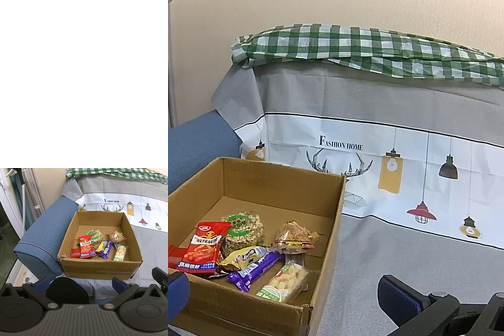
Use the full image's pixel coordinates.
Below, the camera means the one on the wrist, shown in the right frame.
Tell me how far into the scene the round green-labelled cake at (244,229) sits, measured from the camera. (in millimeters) 493 mm.
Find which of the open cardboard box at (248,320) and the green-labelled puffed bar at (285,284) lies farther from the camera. The green-labelled puffed bar.
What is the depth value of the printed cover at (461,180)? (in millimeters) 756 mm.
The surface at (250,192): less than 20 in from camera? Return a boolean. False
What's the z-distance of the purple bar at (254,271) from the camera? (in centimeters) 40.4 cm.
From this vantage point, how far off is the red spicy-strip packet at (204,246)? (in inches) 16.5 in.
